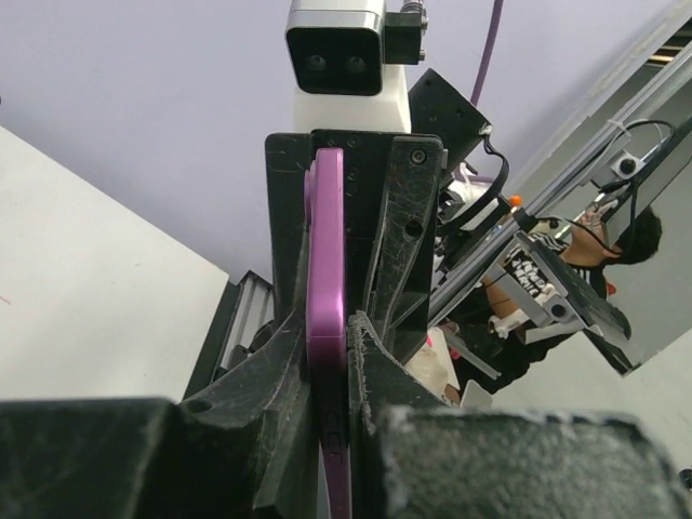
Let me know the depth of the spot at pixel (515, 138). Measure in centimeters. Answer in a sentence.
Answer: The camera sees the spot at pixel (515, 138) at a depth of 86.0 centimeters.
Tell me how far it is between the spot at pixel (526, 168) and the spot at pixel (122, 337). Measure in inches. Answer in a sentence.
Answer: Between the spot at pixel (526, 168) and the spot at pixel (122, 337), the distance is 29.1 inches.
